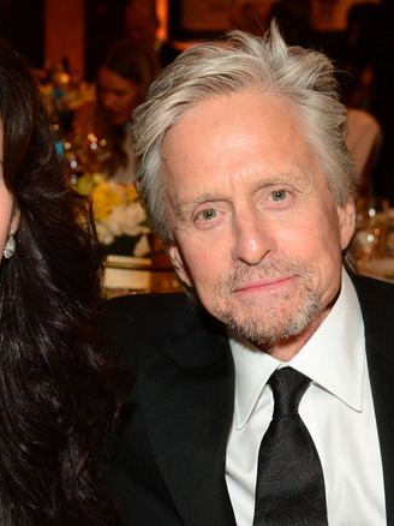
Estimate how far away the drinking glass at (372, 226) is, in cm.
391.4
